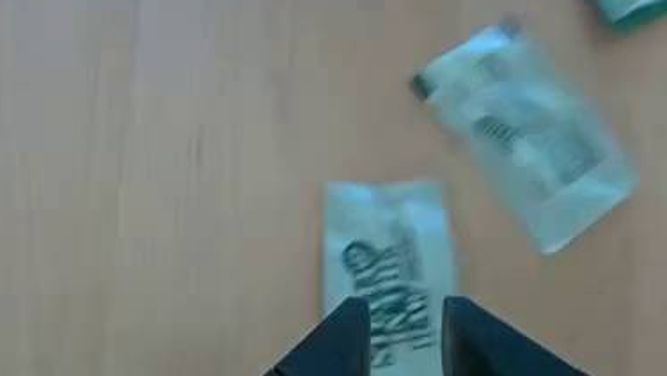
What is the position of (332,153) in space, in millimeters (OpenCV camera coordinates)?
(0, -9, 160)

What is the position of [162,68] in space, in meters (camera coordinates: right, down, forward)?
(-0.049, -0.034, 0.167)

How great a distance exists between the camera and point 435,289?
5.94 inches

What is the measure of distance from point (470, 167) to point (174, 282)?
0.09 metres

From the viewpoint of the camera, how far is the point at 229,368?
0.15m

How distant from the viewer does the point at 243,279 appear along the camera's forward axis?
15.3cm

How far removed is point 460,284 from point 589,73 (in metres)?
0.07

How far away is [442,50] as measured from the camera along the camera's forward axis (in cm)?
16.6

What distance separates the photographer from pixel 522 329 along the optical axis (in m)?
0.15

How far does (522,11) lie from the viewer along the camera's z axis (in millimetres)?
168

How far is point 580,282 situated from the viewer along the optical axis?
0.15 m

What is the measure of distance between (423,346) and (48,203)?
0.11 metres

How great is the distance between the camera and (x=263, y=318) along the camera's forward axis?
0.493 ft

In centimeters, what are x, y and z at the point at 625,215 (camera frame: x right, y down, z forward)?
(7.9, 0.8, 15.4)

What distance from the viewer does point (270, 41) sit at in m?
0.17

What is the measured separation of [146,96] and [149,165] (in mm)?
20

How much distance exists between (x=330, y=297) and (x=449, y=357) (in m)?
0.06
